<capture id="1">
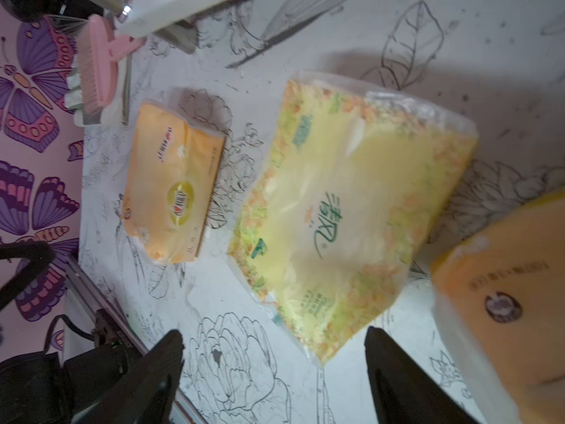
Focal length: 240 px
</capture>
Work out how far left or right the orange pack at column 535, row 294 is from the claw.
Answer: Right 8.8cm
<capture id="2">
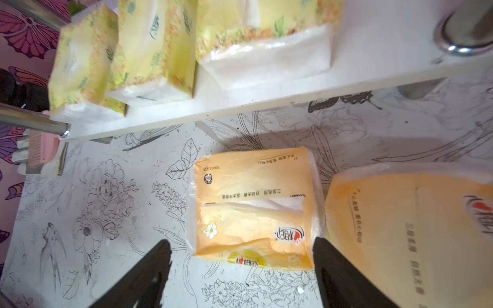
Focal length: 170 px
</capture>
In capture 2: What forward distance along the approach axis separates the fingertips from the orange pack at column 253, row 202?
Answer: Roughly 7.0cm
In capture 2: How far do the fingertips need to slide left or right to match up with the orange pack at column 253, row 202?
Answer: Right 0.9cm
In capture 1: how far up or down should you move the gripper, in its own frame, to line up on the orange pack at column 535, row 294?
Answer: Up 2.8cm
